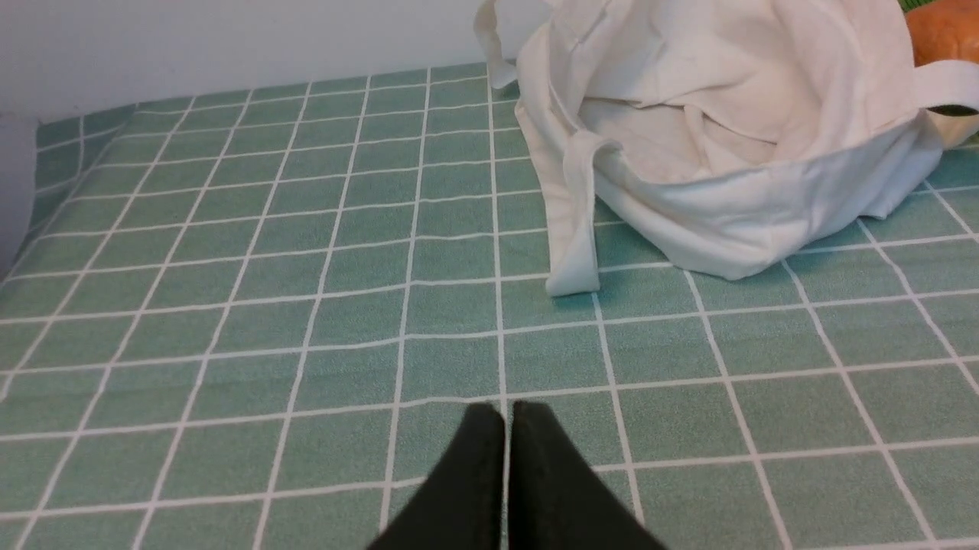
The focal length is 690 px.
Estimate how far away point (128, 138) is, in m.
0.518
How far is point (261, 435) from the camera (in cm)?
29.8
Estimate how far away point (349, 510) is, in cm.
26.7
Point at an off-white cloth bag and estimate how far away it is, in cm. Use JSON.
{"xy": [735, 153], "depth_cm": 41.9}
